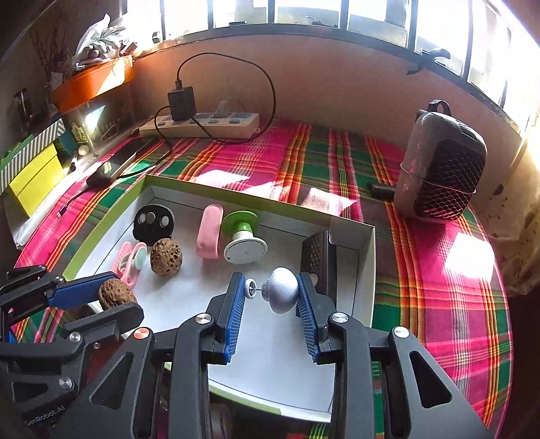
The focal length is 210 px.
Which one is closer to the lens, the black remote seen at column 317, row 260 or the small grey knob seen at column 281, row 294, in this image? the small grey knob
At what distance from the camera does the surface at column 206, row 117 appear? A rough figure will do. 36cm
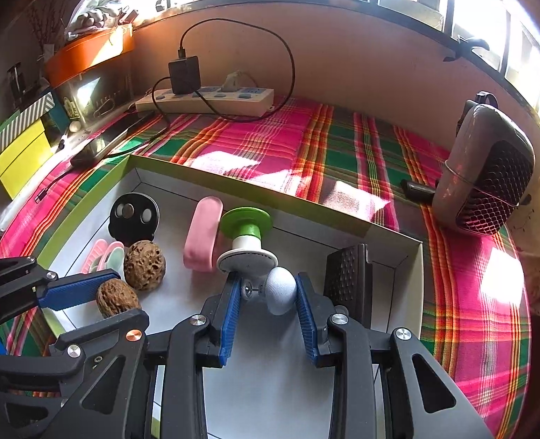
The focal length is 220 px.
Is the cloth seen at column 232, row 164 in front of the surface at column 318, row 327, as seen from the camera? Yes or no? no
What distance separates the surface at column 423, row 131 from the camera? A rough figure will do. 31cm
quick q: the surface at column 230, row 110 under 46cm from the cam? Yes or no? yes
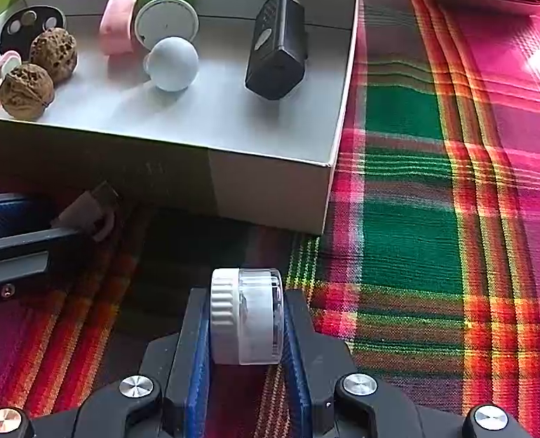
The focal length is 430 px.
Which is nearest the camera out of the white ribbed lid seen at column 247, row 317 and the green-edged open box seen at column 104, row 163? the white ribbed lid
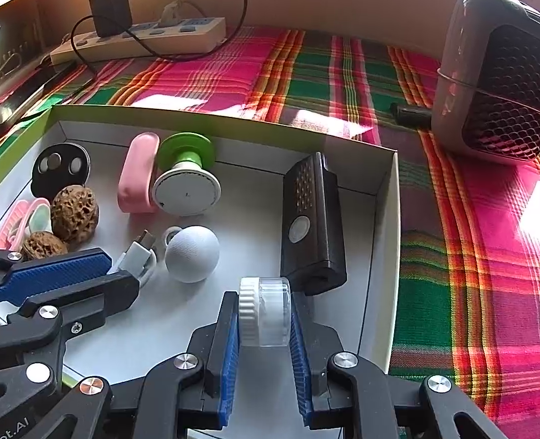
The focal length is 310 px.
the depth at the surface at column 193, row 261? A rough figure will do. 13cm
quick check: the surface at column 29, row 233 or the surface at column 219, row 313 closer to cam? the surface at column 219, row 313
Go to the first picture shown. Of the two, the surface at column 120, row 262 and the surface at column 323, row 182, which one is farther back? the surface at column 323, row 182
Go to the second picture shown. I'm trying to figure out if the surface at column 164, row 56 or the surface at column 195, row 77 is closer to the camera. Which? the surface at column 195, row 77
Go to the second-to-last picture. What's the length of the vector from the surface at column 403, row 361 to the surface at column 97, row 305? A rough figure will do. 10cm
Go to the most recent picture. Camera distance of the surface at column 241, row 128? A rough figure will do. 16cm
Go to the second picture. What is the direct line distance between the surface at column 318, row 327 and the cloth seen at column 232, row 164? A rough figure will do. 17cm
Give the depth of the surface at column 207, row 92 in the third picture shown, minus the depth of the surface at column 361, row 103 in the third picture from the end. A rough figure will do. -13cm
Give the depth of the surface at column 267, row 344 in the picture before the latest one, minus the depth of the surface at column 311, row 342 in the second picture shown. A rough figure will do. 3cm
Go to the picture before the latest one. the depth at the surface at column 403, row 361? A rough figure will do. 12cm
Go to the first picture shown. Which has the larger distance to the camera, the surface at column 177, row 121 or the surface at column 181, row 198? the surface at column 177, row 121
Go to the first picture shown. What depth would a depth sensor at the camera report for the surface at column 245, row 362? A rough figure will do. 12cm
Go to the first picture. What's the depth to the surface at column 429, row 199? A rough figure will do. 18cm
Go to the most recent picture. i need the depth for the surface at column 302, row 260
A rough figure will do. 12cm
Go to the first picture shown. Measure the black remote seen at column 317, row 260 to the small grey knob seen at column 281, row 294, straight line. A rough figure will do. 5cm
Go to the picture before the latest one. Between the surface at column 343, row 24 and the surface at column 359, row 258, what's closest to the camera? the surface at column 359, row 258
